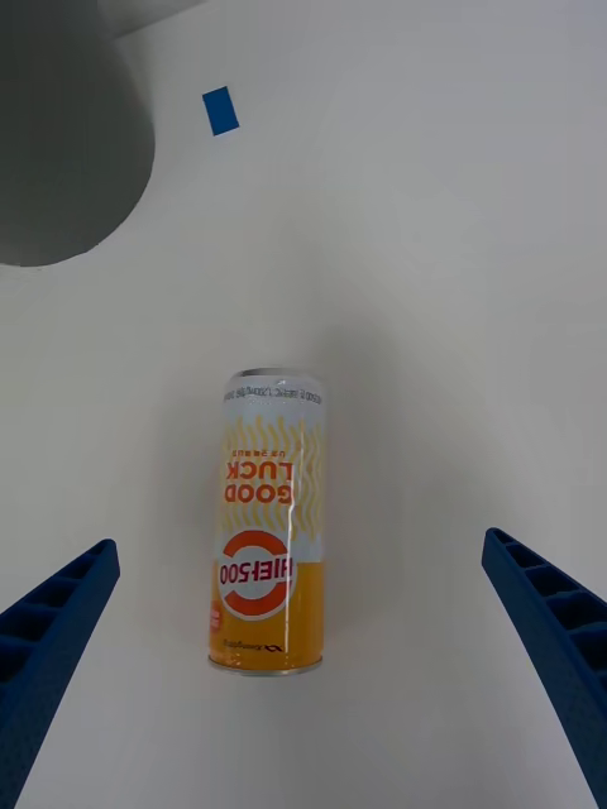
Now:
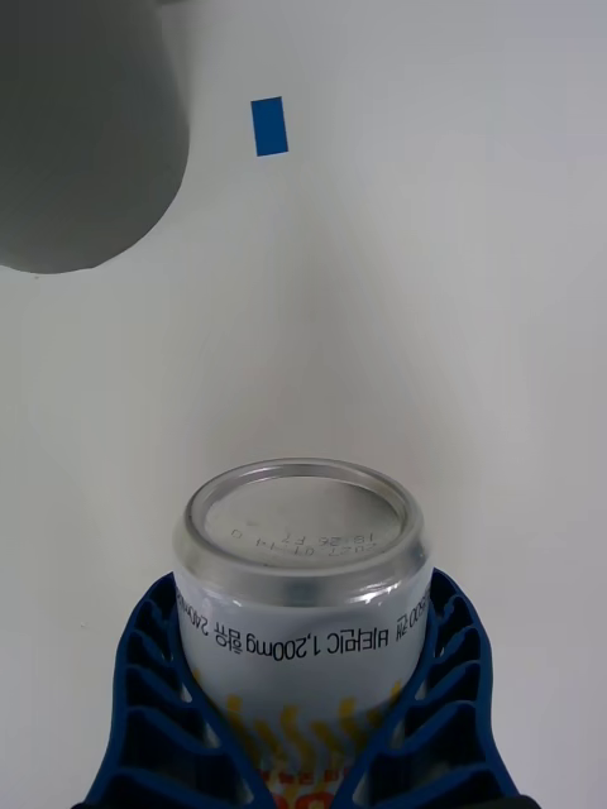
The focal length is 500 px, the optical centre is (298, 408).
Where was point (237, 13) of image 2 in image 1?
[181, 30]
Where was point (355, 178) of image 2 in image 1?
[300, 136]
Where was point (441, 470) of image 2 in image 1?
[416, 360]
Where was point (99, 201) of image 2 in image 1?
[80, 180]
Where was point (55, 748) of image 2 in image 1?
[99, 670]
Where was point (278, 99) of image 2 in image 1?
[225, 88]
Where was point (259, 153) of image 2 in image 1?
[215, 133]
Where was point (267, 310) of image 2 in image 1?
[239, 256]
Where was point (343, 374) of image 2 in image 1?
[313, 296]
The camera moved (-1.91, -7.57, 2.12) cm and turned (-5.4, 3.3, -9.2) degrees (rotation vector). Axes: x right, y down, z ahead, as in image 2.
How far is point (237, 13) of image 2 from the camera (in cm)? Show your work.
In image 1: (181, 30)
Lens distortion: too large to triangulate
Estimated depth ~ 31.1 cm
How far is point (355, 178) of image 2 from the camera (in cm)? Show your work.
In image 1: (300, 136)
Lens distortion: small
With the camera's turn undone = (300, 136) rotated by (5.4, -3.3, 9.2) degrees = (320, 74)
Parallax in y = 74 - 178 = -104 px
Pixels from centre = 74 - 408 = -334 px
Depth = (focal length * move down - pixels from centre * move ahead) / parallax = (500 * (-7.57) - (-334) * 2.12) / (-104) = (-3785 - (-708.08)) / (-104) = -3076.92 / (-104) = 29.6 cm
